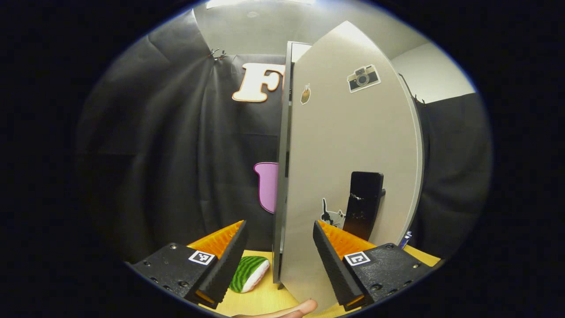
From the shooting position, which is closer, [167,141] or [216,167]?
[167,141]

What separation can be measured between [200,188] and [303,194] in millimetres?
517

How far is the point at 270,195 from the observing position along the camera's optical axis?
0.649m

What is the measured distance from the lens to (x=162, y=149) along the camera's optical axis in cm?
36.0

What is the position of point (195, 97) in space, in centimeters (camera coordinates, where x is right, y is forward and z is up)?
(-40.7, 50.9, 34.4)

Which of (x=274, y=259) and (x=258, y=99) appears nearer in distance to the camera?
(x=274, y=259)

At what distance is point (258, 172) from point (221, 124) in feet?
1.051

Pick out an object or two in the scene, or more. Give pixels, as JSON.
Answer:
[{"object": "yellow floor", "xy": [260, 300]}, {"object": "dark handle", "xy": [363, 204]}]

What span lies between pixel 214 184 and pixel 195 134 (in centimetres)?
28.4

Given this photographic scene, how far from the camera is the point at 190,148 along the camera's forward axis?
513mm

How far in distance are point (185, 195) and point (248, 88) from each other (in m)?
0.644

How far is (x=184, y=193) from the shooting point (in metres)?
0.464

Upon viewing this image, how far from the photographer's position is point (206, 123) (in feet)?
1.949

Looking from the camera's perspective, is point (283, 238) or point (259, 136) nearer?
point (283, 238)

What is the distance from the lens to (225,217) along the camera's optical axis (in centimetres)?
64.4

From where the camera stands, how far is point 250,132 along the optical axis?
0.634m

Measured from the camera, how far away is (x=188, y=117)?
488 mm

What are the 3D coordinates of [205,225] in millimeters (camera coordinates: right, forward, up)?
(-368, 550, -348)
